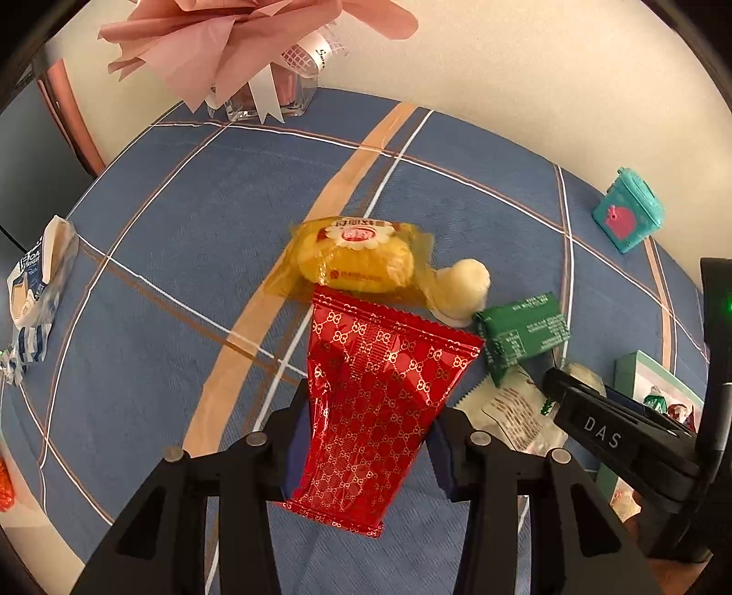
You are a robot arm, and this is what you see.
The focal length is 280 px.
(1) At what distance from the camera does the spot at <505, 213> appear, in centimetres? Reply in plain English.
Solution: The spot at <505, 213> is at a depth of 23.6 centimetres.
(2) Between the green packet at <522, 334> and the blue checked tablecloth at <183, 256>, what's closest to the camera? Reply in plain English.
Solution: Measured from the camera, the closer of the green packet at <522, 334> and the blue checked tablecloth at <183, 256> is the green packet.
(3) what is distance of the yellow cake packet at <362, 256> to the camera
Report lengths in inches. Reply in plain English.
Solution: Looking through the camera, the yellow cake packet at <362, 256> is about 6.4 inches away.
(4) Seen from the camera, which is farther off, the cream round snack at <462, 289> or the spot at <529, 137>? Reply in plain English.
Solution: Seen from the camera, of the cream round snack at <462, 289> and the spot at <529, 137> the further one is the spot at <529, 137>.
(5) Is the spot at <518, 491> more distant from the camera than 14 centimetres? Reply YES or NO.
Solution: NO
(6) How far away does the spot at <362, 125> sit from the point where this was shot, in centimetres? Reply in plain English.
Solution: The camera is separated from the spot at <362, 125> by 27.8 centimetres.
